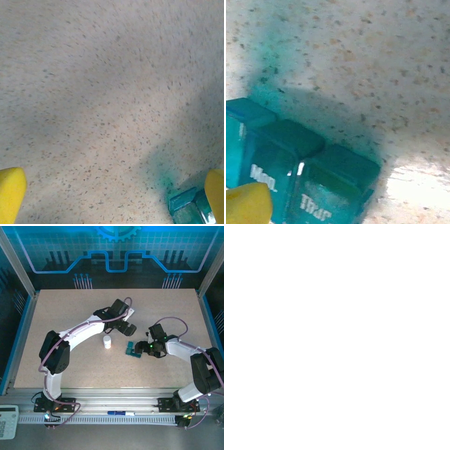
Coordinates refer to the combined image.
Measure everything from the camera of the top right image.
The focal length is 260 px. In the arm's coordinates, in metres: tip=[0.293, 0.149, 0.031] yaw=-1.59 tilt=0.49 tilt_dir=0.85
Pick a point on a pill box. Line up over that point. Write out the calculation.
Pill box: pixel (285, 169)
Going straight down, the gripper lands at: (396, 170)
Gap right in the picture ≈ -0.040 m
Gap up in the picture ≈ 0.003 m
Picture right, in the arm's axes = (cos(yaw), sin(yaw)) = (cos(-1.59), sin(-1.59)) = (-0.019, -1.000)
Picture up, in the arm's axes = (-sin(yaw), cos(yaw)) = (1.000, -0.019)
Move = gap right · picture right + gap up · picture up = -0.040 · (-0.019, -1.000) + 0.003 · (1.000, -0.019) = (0.004, 0.040) m
Target = tip + move = (0.293, 0.149) + (0.004, 0.040) = (0.297, 0.189) m
Length of the move = √(0.004² + 0.040²) = 0.040 m
Lined up before moving (within 0.02 m)? 0.040 ≥ 0.02, so no
